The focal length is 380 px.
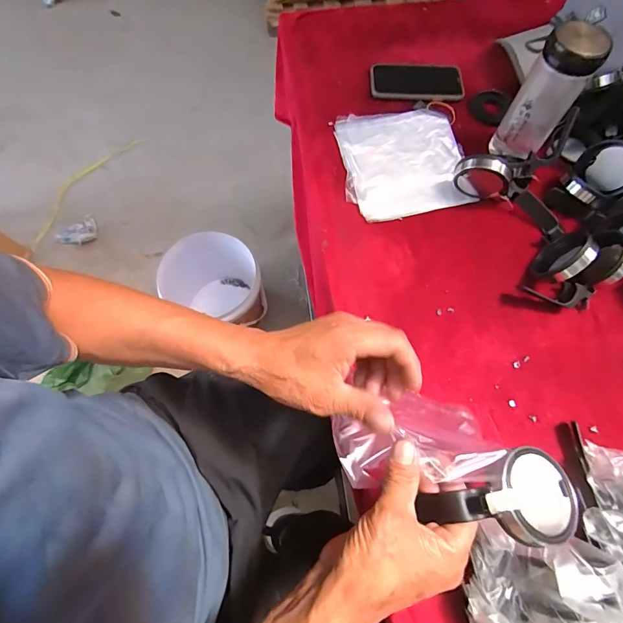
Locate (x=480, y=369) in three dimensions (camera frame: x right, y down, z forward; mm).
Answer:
(195, 67, 442)

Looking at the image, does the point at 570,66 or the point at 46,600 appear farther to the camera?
the point at 570,66

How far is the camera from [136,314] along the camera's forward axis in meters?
0.364

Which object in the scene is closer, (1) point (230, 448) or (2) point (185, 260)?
(1) point (230, 448)

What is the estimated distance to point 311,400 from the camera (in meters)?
0.304

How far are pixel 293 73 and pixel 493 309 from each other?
1.662 ft

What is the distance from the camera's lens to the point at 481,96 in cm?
62.5

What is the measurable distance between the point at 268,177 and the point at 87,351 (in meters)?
1.327

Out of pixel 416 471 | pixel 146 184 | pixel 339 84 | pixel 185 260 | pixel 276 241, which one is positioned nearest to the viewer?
pixel 416 471

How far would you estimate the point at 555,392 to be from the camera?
17.12 inches

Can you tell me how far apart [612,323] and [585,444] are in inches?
6.43

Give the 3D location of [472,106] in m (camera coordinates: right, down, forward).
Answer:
(0.253, -0.322, 0.603)

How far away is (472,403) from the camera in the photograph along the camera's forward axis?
0.428 meters

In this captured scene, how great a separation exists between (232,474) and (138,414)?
0.140 metres

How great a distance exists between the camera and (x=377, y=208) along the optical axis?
0.525 metres

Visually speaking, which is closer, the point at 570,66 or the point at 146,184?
the point at 570,66

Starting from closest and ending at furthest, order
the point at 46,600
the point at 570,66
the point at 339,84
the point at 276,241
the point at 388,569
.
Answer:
the point at 46,600 < the point at 388,569 < the point at 570,66 < the point at 339,84 < the point at 276,241

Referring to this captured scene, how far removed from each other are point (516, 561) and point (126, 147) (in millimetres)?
1802

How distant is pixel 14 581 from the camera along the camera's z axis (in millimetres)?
200

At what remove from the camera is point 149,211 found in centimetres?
151.8

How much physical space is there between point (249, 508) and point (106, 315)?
29.4 centimetres

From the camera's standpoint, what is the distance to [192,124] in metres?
1.647

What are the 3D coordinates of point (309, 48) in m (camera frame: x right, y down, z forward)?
(-0.004, -0.449, 0.656)
